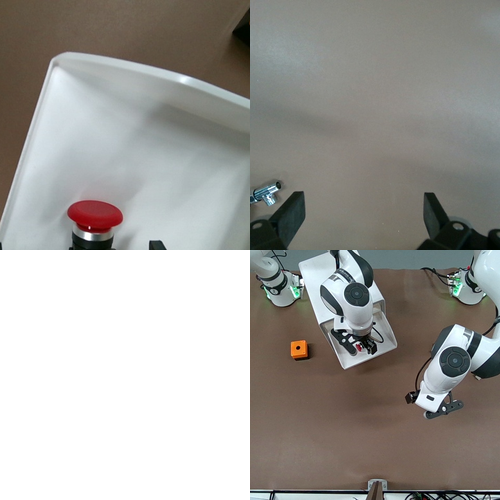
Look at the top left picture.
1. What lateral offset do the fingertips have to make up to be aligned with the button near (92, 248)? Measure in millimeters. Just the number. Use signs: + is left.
-11
